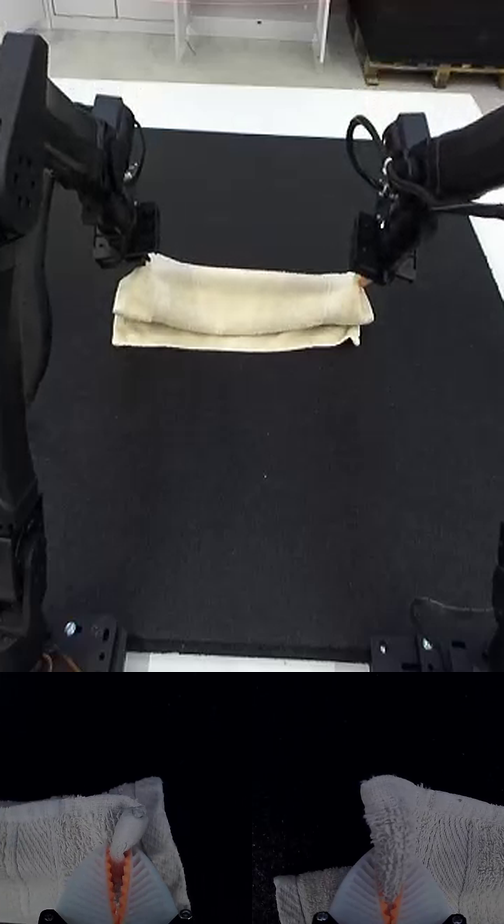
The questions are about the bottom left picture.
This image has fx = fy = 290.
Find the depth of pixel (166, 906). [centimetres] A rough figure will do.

10 centimetres

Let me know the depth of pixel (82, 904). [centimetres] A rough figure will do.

11 centimetres

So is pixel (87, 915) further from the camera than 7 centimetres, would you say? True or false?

true

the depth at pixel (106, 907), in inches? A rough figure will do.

4 inches

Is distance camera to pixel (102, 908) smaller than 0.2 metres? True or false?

true

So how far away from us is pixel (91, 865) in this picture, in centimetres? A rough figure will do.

12 centimetres

